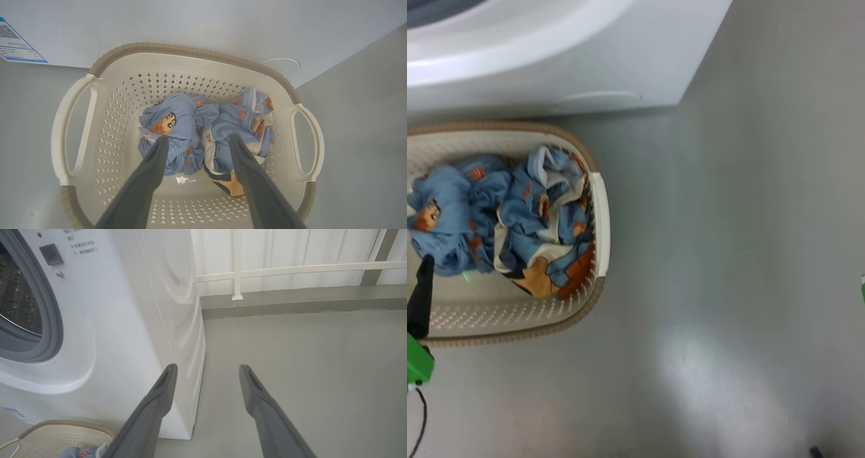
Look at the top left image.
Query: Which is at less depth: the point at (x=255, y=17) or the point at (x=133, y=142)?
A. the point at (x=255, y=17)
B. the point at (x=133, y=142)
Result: A
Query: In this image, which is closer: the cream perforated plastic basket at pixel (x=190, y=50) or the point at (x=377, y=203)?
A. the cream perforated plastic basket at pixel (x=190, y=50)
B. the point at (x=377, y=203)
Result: A
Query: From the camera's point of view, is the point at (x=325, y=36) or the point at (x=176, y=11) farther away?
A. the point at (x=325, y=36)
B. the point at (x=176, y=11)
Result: A
